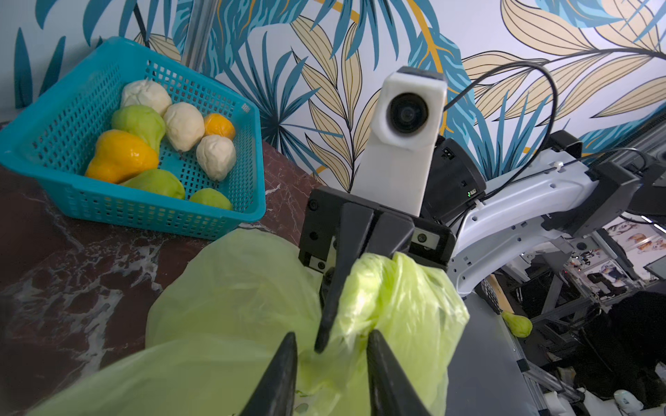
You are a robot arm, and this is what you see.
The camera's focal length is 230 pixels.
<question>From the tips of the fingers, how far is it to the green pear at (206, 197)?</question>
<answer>roughly 33.5 cm</answer>
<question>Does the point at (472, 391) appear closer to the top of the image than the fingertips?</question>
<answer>no</answer>
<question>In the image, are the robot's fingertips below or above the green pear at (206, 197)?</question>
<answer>below</answer>
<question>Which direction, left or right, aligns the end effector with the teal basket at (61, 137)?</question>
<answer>left</answer>
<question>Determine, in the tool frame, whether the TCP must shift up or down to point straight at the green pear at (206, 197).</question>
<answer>down</answer>
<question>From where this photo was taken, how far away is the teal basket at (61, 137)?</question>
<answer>roughly 28.7 cm</answer>
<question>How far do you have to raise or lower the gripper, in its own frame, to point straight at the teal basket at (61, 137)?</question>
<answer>up: 3.0 cm</answer>
